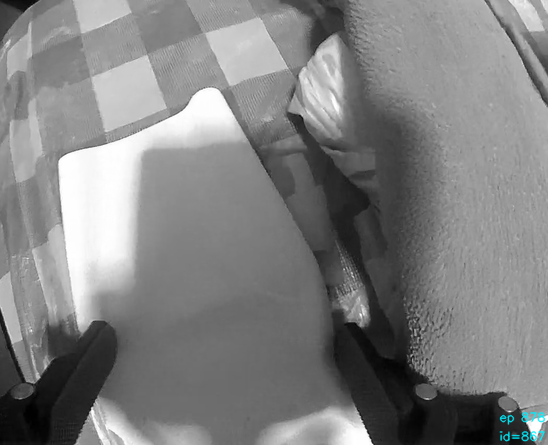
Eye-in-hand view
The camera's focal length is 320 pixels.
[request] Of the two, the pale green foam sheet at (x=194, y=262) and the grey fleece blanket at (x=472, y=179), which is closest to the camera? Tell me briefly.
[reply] The grey fleece blanket is closer to the camera.
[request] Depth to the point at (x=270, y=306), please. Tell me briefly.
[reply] 11.7 cm.
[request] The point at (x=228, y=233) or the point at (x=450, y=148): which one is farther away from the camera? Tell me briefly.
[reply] The point at (x=228, y=233) is the farther one.
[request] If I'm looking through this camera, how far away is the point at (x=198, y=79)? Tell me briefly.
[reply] The depth is 13.9 cm.
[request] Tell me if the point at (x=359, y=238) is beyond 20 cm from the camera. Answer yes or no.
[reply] No
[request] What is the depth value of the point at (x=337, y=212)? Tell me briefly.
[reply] Approximately 12.9 cm.
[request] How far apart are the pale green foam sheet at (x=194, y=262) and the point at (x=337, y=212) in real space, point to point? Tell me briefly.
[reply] Looks like 6.0 cm.
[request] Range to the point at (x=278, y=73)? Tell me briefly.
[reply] Around 14.2 cm.
